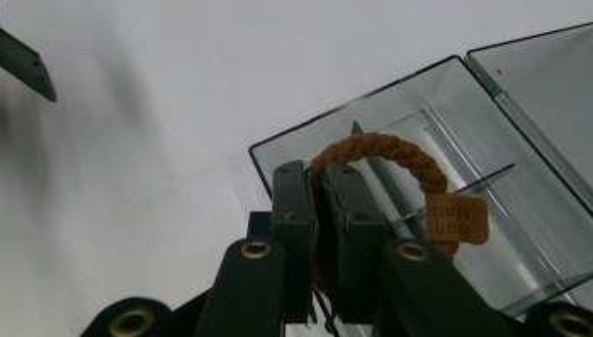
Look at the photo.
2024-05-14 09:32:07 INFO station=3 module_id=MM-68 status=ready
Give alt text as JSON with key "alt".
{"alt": "A dark gripper at a brown braided loop with a tan tag, over a clear divided box on a white surface"}
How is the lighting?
Dim, with soft shadows
The point at [271, 26] and the small tan tag located at [459, 218]: distance?
23.2 cm.
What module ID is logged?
The logged module ID is MM-68.
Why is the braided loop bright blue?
It's brown, not blue.
